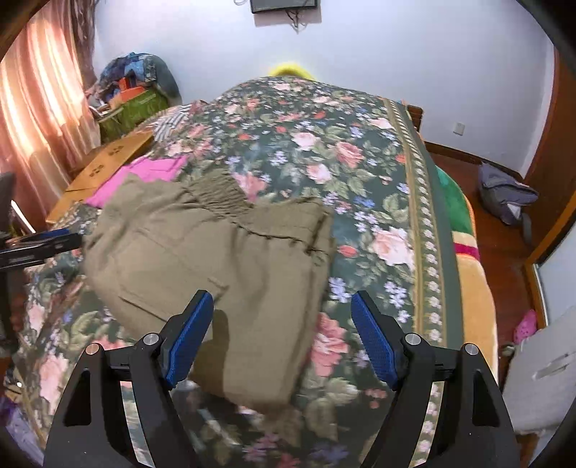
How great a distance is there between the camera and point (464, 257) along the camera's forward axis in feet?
0.746

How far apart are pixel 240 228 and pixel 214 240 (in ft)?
0.088

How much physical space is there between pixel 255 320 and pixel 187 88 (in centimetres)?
182.8

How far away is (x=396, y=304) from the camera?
0.624 ft

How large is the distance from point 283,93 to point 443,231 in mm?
556

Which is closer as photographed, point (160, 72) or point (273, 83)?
point (273, 83)

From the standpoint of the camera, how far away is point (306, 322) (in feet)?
0.473

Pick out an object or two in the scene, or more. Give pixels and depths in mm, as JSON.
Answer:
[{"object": "gathered elastic waistband", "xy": [220, 194], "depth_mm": 220}, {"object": "dark green floral bedspread", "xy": [306, 144], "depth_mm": 314}]

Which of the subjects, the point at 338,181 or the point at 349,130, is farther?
the point at 349,130

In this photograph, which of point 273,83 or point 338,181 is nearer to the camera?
point 338,181

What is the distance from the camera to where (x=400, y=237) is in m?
0.238

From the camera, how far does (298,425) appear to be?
4.18 inches

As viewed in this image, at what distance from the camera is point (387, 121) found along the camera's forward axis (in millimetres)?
366

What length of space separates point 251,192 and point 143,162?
333 mm

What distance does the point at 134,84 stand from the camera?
3.487ft

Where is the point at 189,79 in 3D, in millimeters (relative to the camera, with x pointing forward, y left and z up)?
(1247, 696, 1194)

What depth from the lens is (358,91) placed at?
1.617 feet

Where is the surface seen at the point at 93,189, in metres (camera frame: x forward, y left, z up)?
(0.517, 0.614, 0.159)
